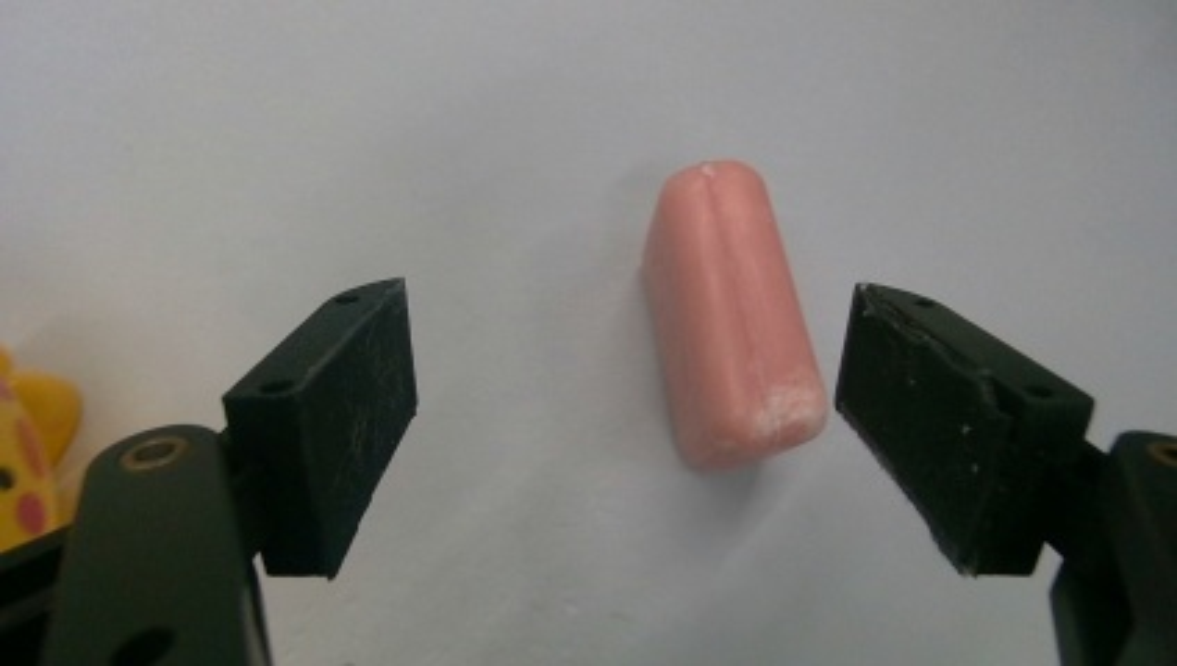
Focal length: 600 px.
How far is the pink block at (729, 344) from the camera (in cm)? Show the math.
Real size ~ 7.7 cm
Endpoints: (682, 170), (761, 460)
Apparent size = sqrt((761 - 682)**2 + (460 - 170)**2) = 301 px
Distance from the camera = focal length * real size / apparent size = 600 * 7.7 / 301 = 15.3 cm
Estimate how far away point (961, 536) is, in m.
0.077
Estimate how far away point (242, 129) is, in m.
0.222
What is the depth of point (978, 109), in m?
0.235
